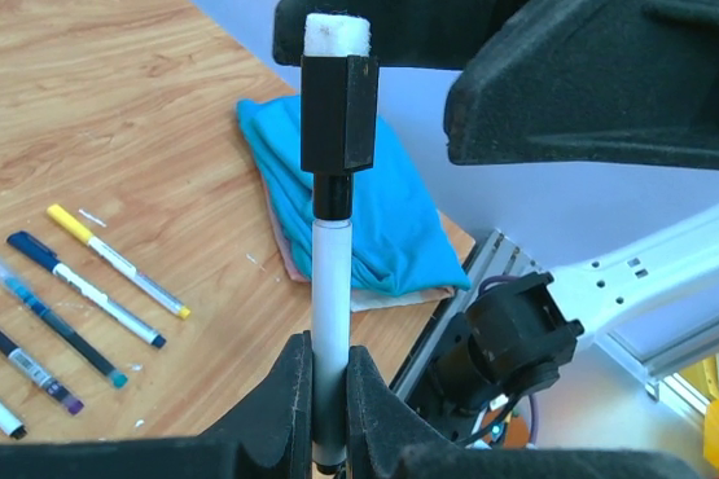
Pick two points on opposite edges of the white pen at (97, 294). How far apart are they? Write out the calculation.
Real span ≈ 13.9 cm
Endpoints: (13, 234), (164, 342)
Span in the image = √((164 − 13)² + (342 − 234)²) = 186 px
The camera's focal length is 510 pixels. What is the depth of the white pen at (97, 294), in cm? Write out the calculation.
Depth = focal length × real span ÷ span in the image = 510 × 13.9 ÷ 186 = 38.1 cm
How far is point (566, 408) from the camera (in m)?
0.582
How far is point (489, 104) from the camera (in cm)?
6.7
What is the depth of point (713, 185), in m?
0.591
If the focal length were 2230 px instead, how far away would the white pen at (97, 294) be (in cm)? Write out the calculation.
Depth = focal length × real span ÷ span in the image = 2230 × 13.9 ÷ 186 = 166.7 cm
